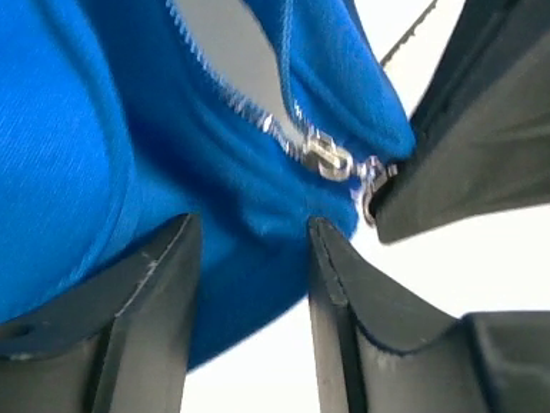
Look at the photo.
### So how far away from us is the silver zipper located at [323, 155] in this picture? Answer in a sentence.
The distance from the camera to the silver zipper located at [323, 155] is 14.9 cm.

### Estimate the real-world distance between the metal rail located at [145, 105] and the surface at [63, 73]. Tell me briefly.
I don't see a metal rail.

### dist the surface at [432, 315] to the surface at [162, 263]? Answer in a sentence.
The direct distance between the surface at [432, 315] and the surface at [162, 263] works out to 5.2 cm.

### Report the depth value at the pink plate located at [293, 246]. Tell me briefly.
I don't see a pink plate.

